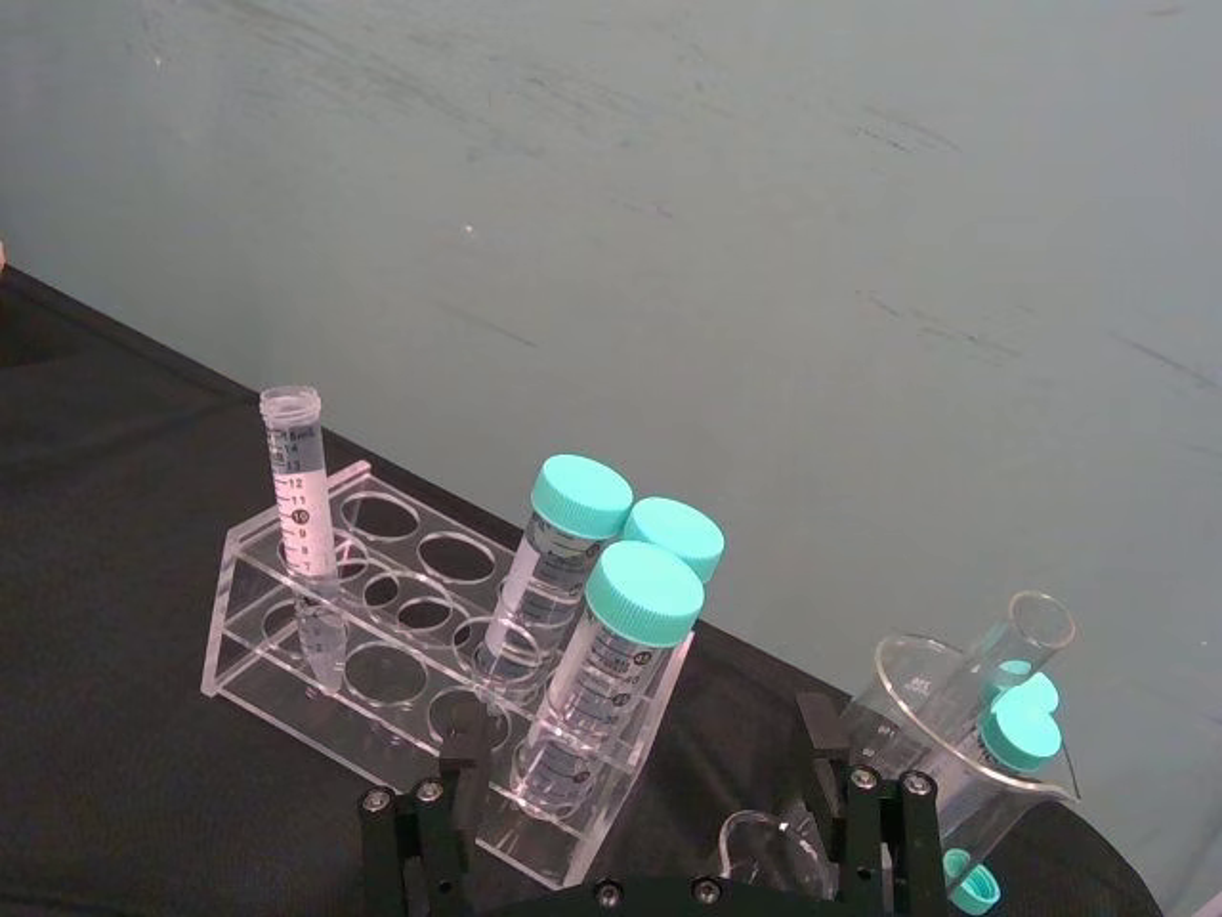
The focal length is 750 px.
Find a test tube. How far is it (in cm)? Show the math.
Pixel: (291, 409)
Edges: (282, 542), (333, 536)
Size in the image = sqrt((333 - 282)**2 + (542 - 536)**2) = 51 px
Real size ~ 1.6 cm
Distance = focal length * real size / size in the image = 750 * 1.6 / 51 = 23.5 cm
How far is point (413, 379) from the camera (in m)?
0.847
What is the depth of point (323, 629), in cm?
26.8
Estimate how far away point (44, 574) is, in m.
0.300
